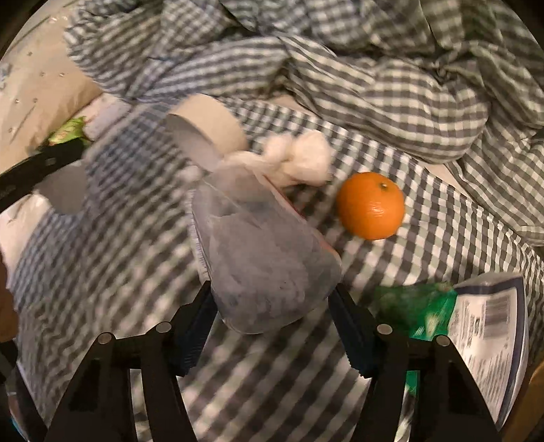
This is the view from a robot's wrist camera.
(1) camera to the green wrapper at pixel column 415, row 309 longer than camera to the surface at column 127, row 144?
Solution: No
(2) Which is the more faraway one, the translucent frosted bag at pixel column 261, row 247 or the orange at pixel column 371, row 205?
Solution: The orange
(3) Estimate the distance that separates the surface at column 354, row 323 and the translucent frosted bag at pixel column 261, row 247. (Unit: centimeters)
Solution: 5.4 cm
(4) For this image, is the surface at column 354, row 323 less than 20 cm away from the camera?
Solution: Yes
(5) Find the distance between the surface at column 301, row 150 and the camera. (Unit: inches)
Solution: 6.2 in
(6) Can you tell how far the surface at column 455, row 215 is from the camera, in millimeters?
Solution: 161 mm
